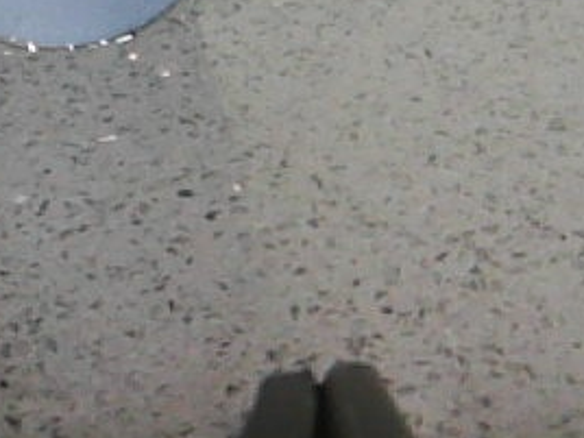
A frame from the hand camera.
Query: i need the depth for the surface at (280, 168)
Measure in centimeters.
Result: Around 20.6 cm.
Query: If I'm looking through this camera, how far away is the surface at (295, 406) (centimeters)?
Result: Close to 10.4 cm.
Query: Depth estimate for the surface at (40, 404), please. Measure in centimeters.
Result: Its depth is about 16.5 cm.
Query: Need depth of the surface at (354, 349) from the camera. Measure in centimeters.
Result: That's 17.0 cm.
